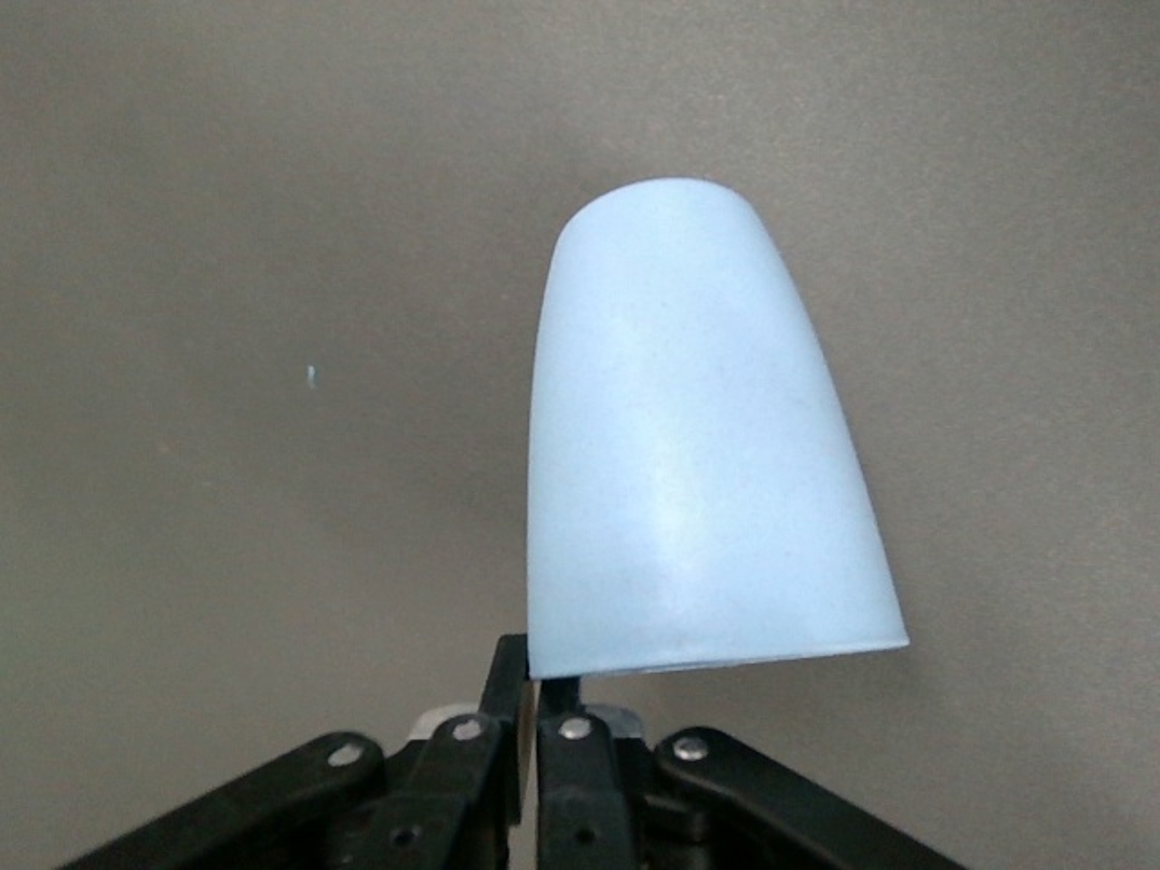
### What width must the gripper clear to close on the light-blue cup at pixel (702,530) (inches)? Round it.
3 in.

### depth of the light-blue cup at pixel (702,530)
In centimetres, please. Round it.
14 cm.

